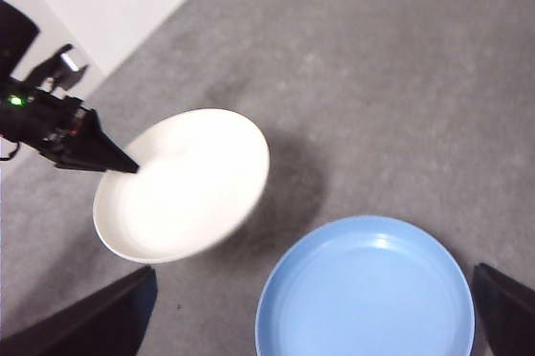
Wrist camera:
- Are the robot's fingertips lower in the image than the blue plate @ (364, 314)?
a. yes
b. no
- b.
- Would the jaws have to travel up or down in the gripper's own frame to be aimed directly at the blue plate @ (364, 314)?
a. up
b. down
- b.
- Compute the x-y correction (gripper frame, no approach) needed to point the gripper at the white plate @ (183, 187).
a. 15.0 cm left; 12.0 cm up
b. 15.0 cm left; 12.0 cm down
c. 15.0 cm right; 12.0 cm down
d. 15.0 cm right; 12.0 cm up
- b.
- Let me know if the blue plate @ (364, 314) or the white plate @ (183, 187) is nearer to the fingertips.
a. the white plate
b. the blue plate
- b.
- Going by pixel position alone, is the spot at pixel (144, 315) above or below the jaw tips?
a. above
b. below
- b.
